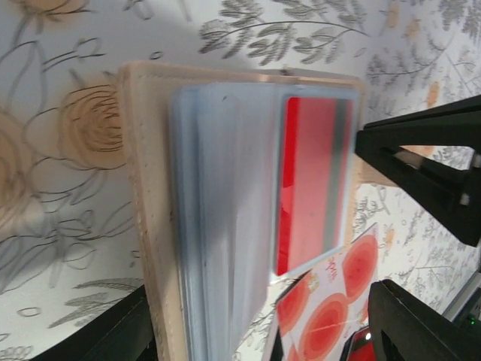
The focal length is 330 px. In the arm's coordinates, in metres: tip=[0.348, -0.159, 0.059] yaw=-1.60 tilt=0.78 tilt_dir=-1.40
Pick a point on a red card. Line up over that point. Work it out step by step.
Red card: pixel (317, 124)
Spot straight below the gripper: (223, 265)
Gap right in the picture ≈ 0.068 m
Gap up in the picture ≈ 0.040 m
Picture right, in the arm's axes = (cos(yaw), sin(yaw)) = (cos(-1.60), sin(-1.60)) = (-0.029, -1.000)
Picture up, in the arm's axes = (-sin(yaw), cos(yaw)) = (1.000, -0.029)
Move = gap right × picture right + gap up × picture up = 0.068 × (-0.029, -1.000) + 0.040 × (1.000, -0.029) = (0.038, -0.069) m
New position = tip + move = (0.348, -0.159) + (0.038, -0.069) = (0.386, -0.228) m
Length of the move = √(0.038² + (-0.069)²) = 0.079 m
Already lined up (within 0.02 m)? 0.079 ≥ 0.02, so no
